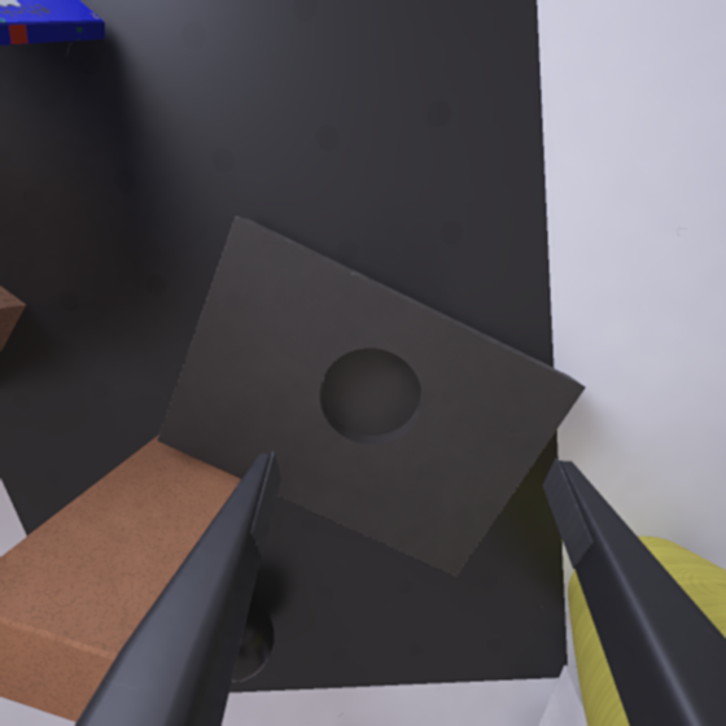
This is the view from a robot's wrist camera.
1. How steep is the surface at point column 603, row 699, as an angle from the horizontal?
79°
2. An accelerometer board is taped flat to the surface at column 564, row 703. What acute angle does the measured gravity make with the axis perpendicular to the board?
90°
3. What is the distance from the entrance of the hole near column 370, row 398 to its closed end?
0.008 m
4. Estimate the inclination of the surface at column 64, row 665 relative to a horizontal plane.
0°
